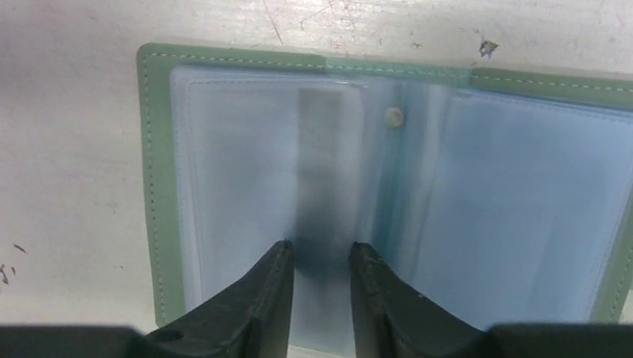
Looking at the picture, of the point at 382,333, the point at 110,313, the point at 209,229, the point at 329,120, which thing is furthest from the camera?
the point at 110,313

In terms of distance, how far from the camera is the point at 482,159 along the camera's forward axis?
0.443 ft

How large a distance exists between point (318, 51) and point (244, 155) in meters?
0.04

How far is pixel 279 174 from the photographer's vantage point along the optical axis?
14.9cm

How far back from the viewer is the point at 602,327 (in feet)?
0.11

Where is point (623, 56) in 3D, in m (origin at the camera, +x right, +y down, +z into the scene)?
(0.086, -0.034, 0.125)

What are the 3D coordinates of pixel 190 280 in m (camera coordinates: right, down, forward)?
(-0.048, 0.038, 0.171)

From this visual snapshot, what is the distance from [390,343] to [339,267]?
86mm

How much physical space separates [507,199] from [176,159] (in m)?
0.11

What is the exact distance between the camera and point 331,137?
14.2cm

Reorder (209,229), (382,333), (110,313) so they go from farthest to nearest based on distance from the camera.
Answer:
1. (110,313)
2. (209,229)
3. (382,333)

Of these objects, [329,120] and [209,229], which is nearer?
[329,120]

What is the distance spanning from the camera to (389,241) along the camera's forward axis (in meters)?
0.15

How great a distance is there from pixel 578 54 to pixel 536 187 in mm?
40

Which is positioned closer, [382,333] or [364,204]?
[382,333]

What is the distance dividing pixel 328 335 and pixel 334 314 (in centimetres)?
1.0

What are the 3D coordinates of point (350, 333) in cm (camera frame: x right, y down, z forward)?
(1.3, 5.7, 16.4)

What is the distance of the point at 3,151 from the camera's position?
16.9 centimetres

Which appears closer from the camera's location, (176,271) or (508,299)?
(508,299)

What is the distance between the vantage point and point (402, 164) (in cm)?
14.1

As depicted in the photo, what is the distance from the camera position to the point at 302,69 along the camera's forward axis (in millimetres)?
141

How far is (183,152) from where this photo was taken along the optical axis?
0.510 feet

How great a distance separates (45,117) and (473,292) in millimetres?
160
